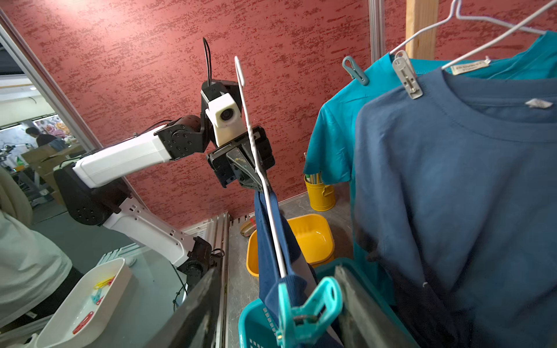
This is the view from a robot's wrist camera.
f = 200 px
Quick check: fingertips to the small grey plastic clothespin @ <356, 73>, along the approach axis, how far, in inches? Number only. 12.2
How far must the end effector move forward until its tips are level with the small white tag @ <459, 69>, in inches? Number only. 10.4
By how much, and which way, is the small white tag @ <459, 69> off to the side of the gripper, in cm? 27.3 right
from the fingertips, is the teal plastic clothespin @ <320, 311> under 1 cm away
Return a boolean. False
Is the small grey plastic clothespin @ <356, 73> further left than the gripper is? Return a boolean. False
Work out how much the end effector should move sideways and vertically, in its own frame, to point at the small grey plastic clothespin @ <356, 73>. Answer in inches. 5.4 right; 3.0 up
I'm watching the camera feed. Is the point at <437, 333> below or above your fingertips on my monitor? Below
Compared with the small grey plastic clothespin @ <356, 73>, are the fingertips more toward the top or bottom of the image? Bottom
